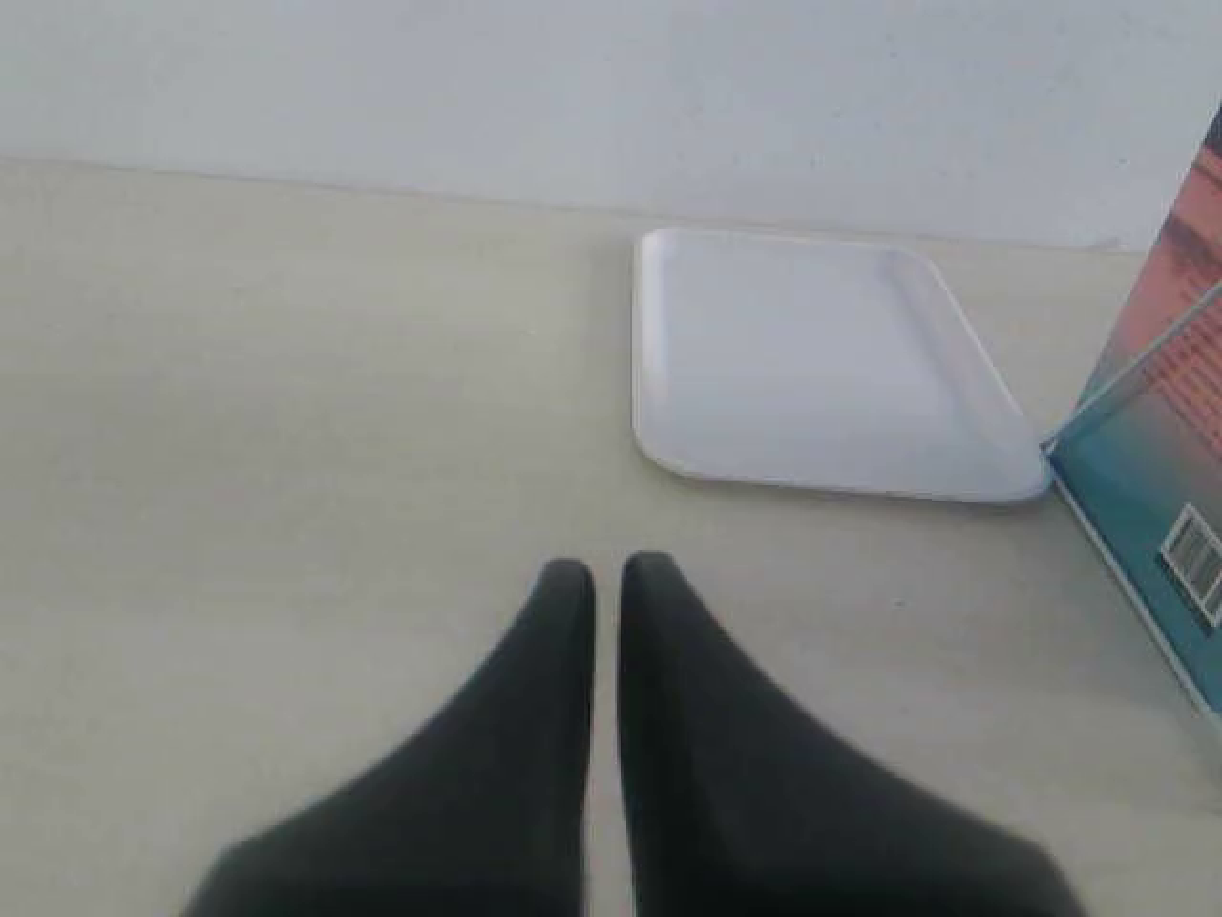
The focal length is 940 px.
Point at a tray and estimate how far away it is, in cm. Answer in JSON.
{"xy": [812, 365], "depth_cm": 51.6}
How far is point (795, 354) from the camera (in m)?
0.524
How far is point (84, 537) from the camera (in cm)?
37.1
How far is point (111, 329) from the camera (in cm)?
49.7
